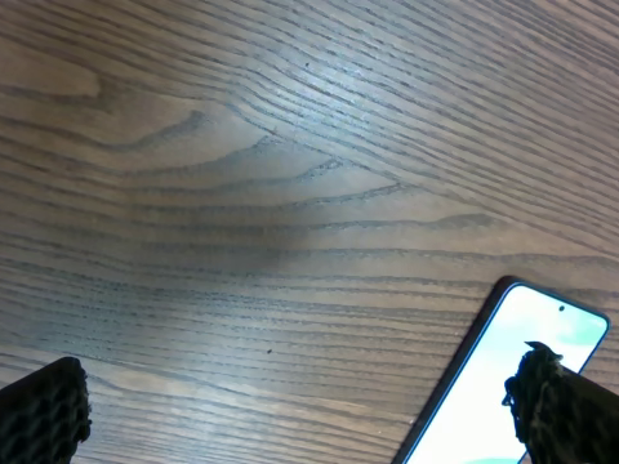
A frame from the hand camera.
ok so the spot at pixel (76,422) and the spot at pixel (454,163), which one is further away from the camera in this shot
(A) the spot at pixel (454,163)
(B) the spot at pixel (76,422)
(A) the spot at pixel (454,163)
Depth reading at the spot at pixel (566,81)?
(A) 199 millimeters
(B) 352 millimeters
(A) 199 millimeters
please estimate depth for the spot at pixel (217,288)
(A) 190 millimeters
(B) 136 millimeters
(A) 190 millimeters
What is the true 3D distance from the spot at pixel (169,311) to the spot at pixel (454,163)?
(A) 89 millimeters
(B) 149 millimeters
(C) 248 millimeters
(D) 415 millimeters
(B) 149 millimeters
What's the depth to the spot at pixel (228,79)?
(A) 166 millimeters
(B) 359 millimeters
(C) 778 millimeters
(D) 1686 millimeters
(A) 166 millimeters
Work out how far the spot at pixel (169,311) is from the camera's viewpoint.
(A) 63 millimeters
(B) 189 millimeters
(C) 109 millimeters
(B) 189 millimeters
